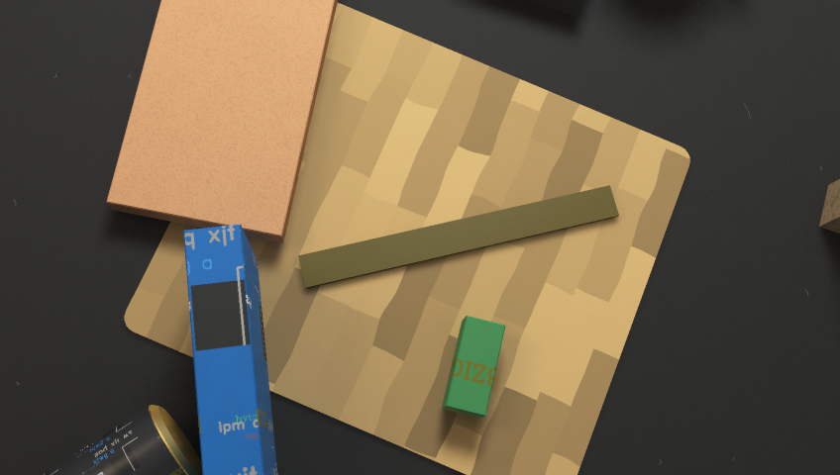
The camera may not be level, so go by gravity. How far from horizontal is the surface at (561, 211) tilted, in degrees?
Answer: 0
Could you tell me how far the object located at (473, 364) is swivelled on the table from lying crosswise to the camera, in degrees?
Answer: 76
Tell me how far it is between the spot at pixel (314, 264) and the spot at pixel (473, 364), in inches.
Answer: 5
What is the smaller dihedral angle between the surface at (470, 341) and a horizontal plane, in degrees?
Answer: 0
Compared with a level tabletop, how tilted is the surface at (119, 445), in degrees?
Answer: 34
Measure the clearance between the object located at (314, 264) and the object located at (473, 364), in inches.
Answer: 2
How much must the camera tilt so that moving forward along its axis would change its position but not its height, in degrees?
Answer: 76
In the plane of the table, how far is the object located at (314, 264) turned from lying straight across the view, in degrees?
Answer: 14
